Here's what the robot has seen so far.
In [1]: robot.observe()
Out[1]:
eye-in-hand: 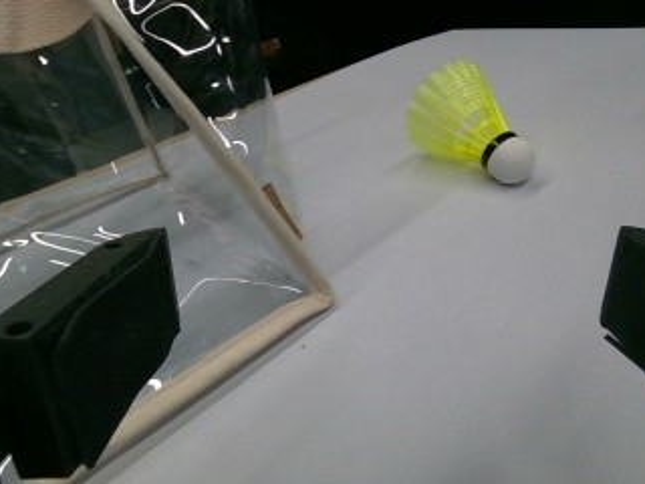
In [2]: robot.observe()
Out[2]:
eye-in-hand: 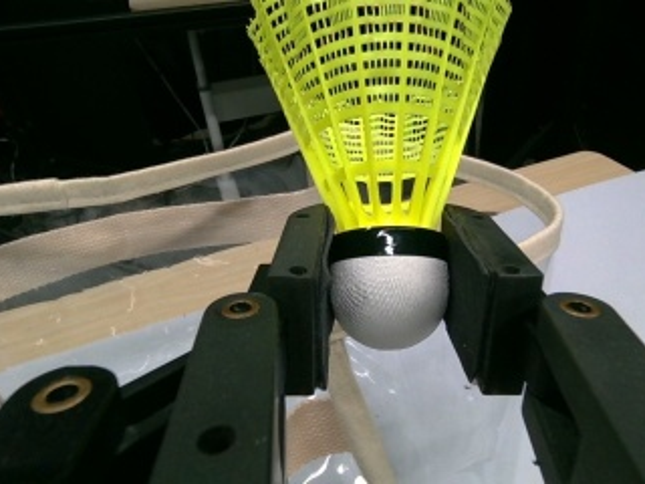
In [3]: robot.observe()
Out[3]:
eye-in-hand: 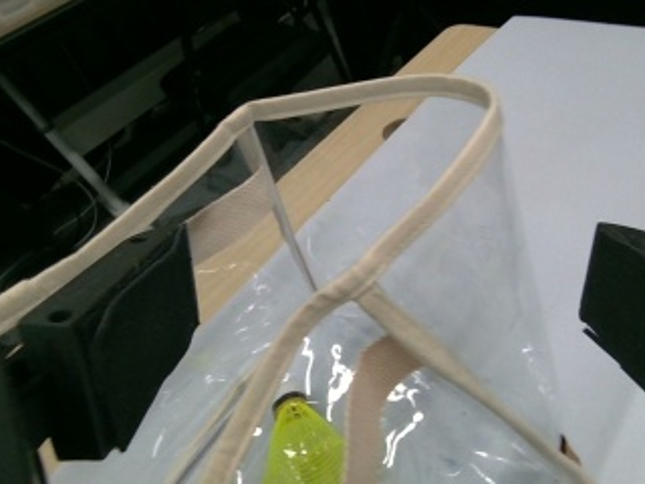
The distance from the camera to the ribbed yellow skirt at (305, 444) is 29.3 cm.
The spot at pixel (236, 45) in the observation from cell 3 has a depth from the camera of 129.8 cm.
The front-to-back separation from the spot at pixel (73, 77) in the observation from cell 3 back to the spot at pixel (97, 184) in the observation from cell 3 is 22.1 cm.
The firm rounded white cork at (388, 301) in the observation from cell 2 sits 8.7 cm from the camera.
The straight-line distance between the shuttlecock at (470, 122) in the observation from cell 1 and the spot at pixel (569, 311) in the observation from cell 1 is 13.5 cm.
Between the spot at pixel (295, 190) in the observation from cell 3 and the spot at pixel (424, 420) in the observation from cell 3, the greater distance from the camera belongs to the spot at pixel (295, 190) in the observation from cell 3.
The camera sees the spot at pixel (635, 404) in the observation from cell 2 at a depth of 4.9 cm.
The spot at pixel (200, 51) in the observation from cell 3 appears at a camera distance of 133.6 cm.
